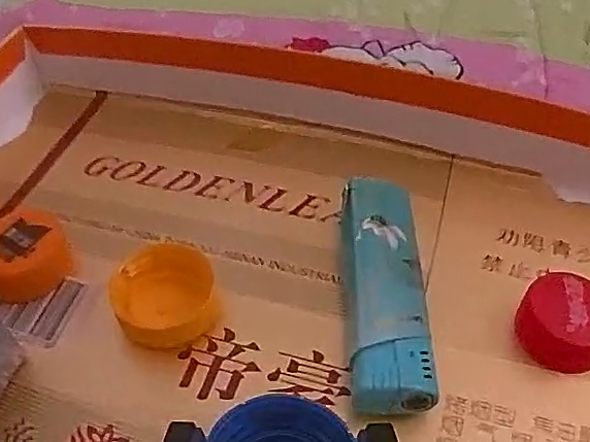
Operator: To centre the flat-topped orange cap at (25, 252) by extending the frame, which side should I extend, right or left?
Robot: Left
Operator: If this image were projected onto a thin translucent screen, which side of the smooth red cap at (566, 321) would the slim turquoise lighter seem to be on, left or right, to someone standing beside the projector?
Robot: Left
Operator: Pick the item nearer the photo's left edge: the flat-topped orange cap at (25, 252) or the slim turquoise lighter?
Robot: The flat-topped orange cap
